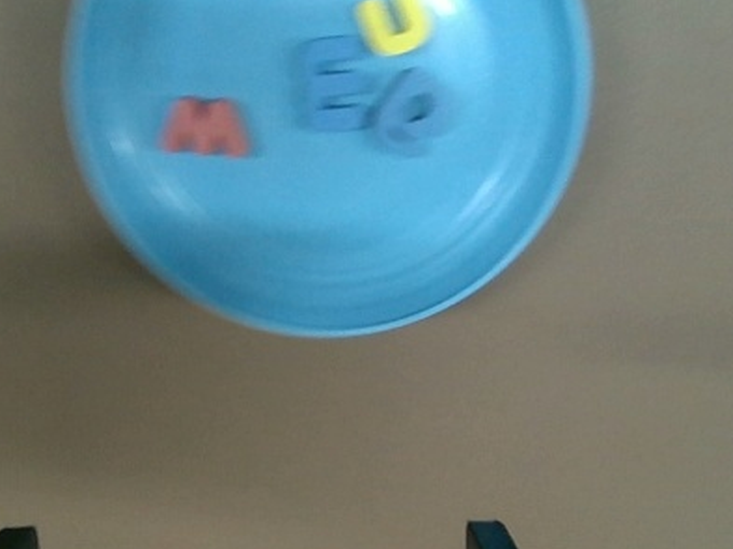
Q1. Please report the distance between the lens and the spot at pixel (726, 312).
[A] 33.7 cm
[B] 19.4 cm
A1. A

Q2. the spot at pixel (431, 327) further than 69 cm from cam
[A] Yes
[B] No
A2. B

Q3. Compute the depth of the spot at pixel (295, 107) in camera coordinates.
[A] 5.7 cm
[B] 29.4 cm
[C] 17.0 cm
[D] 9.9 cm
A3. B

Q4. Calculate the distance from the spot at pixel (709, 267) to the spot at pixel (344, 103).
[A] 12.2 cm
[B] 25.4 cm
[C] 17.6 cm
A4. C

